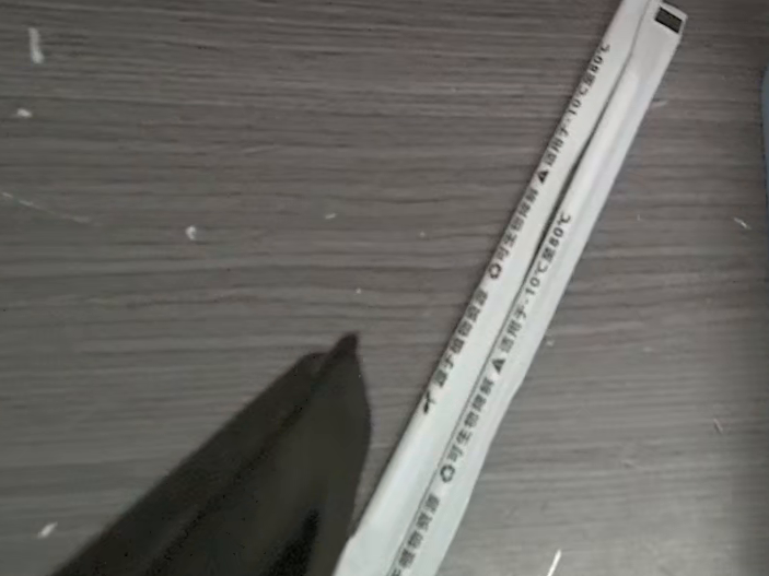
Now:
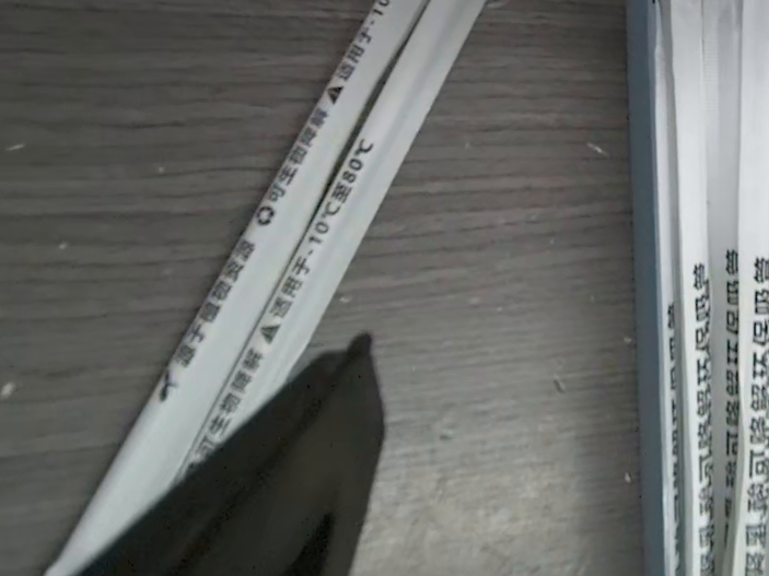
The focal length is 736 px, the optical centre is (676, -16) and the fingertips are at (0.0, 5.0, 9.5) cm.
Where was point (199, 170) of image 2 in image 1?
[448, 235]
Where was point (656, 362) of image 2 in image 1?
out of view
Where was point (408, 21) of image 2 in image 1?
[594, 119]
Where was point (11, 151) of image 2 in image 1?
[327, 219]
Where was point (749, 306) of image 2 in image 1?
out of view
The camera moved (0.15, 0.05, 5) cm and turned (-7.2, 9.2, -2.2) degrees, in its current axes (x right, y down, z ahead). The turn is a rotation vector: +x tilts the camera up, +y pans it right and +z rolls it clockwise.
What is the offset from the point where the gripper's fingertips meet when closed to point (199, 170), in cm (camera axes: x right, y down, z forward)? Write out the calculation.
Match in image 1: (448, 235)
Lens distortion: small
With the camera's turn undone = (448, 235) rotated by (7.2, -9.2, 2.2) degrees = (313, 137)
Parallax in x = 313 − 199 = 114 px
Pixels from centre = 313 − 676 = -363 px
Depth = (focal length × move right − pixels from centre × move ahead) / parallax = (736 × 0.15 − (-363) × 5) / 114 = (110.4 − (-1815)) / 114 = 1925.4 / 114 = 16.9 cm
Right of the camera ≈ -11.0 cm
Down from the camera ≈ 4.0 cm
From the fingertips = (right, down, depth) − fingertips = (-11.0, 4.0, 16.9) − (0.0, 5.0, 9.5) = (-11.0, -1.0, 7.4) cm
Between the fingers? no
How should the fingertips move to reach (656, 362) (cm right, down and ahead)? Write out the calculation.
Match in image 1: out of view, so can't triangulate
Estimated depth ≈ 19.5 cm
Right of the camera ≈ -0.5 cm
Down from the camera ≈ 9.4 cm
From the fingertips = (right, down, depth) − fingertips = (-0.5, 9.4, 19.5) − (0.0, 5.0, 9.5) = (-0.5, 4.4, 10.0) cm
Between the fingers? no
